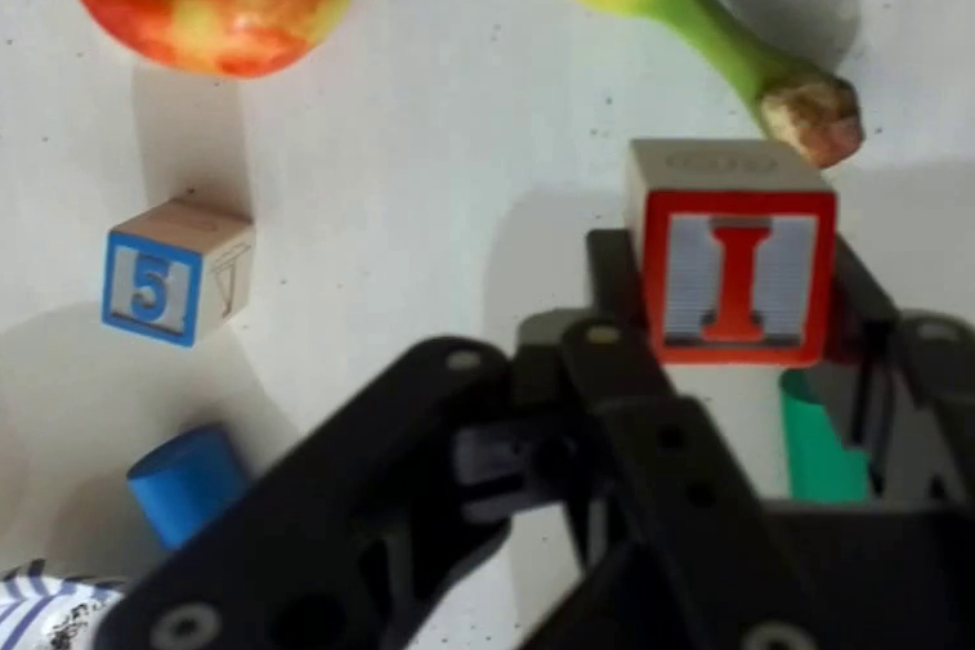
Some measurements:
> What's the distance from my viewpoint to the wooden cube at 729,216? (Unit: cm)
Its depth is about 14.4 cm.
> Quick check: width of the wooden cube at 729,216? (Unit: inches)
1.3 in, roughly.
